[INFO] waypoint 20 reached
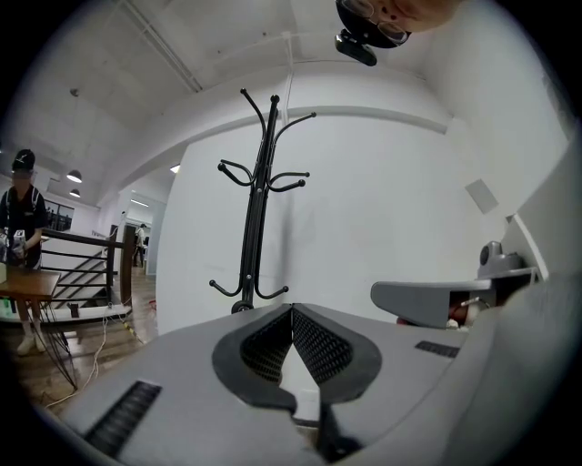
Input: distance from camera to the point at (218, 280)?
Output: 710 mm
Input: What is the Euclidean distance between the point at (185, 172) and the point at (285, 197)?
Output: 1030 mm
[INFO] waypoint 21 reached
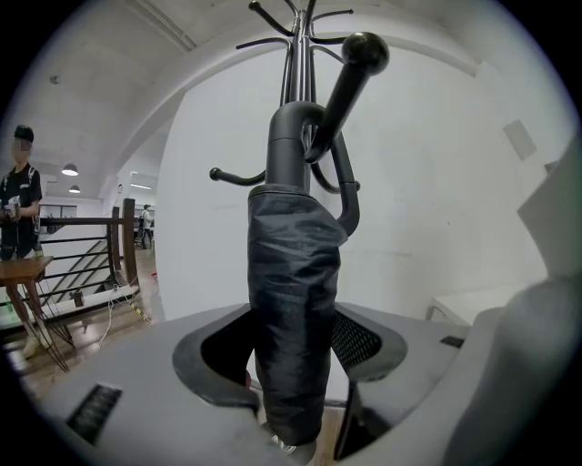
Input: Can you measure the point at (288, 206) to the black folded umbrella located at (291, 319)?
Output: 69 mm
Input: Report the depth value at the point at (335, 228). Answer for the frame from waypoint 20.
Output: 637 mm
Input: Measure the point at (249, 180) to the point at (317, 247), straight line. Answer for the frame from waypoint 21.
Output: 142 mm
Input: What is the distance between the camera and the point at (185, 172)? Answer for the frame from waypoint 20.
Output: 996 mm
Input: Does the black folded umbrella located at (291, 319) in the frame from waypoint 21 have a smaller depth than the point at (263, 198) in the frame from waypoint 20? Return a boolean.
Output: True
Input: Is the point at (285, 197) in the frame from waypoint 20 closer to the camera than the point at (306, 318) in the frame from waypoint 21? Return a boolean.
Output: False
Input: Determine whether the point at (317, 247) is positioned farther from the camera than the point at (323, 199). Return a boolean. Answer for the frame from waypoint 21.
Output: False
